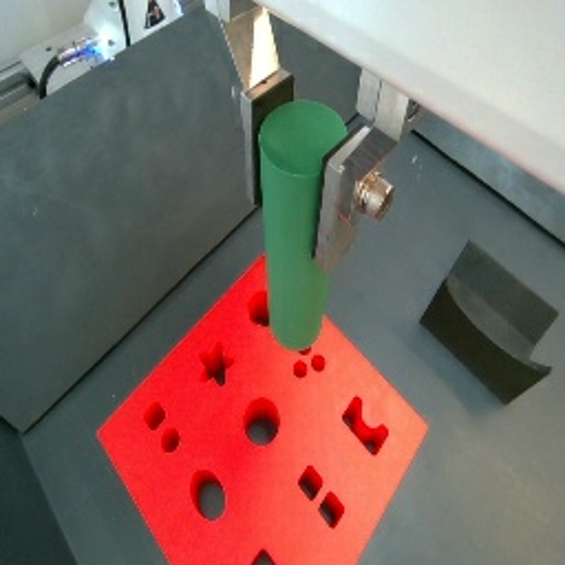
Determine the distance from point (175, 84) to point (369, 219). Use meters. 0.299 m
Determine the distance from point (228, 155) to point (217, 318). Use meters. 0.186 m
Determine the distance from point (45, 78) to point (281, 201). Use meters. 0.616 m
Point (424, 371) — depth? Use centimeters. 41.5 cm
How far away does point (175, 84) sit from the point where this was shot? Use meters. 0.428 m
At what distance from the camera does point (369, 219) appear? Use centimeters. 51.0 cm
